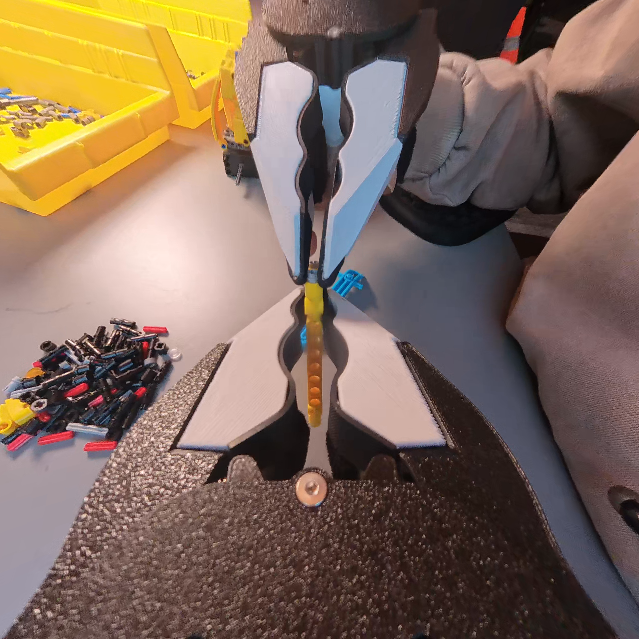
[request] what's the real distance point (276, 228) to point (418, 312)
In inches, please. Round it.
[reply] 7 in
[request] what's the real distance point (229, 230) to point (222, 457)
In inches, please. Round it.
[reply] 10 in
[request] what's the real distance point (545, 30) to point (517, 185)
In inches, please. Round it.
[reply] 134 in
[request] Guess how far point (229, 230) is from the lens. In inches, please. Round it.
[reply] 11 in
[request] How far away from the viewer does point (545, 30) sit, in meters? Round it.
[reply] 2.20 m
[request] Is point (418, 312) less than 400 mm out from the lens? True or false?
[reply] true
